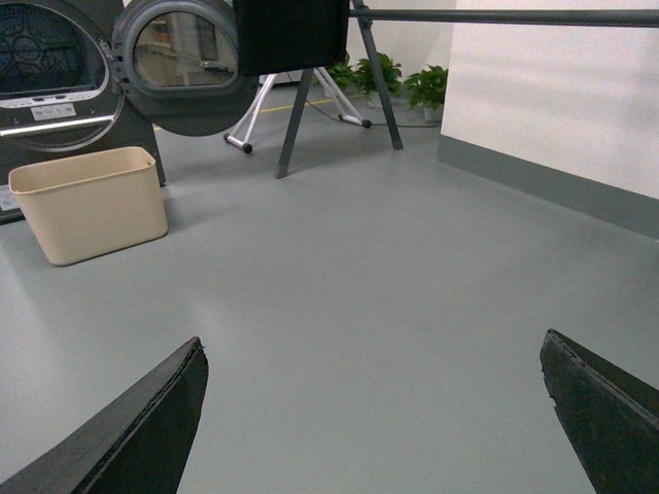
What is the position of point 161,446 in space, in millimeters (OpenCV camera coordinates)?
(-32, 37, 78)

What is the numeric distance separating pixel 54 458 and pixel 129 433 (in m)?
0.011

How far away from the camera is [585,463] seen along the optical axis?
0.085 metres

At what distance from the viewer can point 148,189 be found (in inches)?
46.22

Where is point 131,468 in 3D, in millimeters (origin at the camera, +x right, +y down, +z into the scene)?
(-34, 37, 70)

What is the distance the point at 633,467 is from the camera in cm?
7.3

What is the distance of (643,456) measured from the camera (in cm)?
7.1

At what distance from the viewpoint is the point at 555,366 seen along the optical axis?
0.306 feet

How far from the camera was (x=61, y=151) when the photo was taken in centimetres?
132.2

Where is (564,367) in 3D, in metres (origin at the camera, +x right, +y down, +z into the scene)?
(0.052, 0.026, 0.089)

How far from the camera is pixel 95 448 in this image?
0.065 m

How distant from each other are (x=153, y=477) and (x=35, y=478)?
0.069 ft

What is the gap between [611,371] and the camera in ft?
0.264

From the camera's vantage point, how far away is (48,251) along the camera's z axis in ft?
3.634
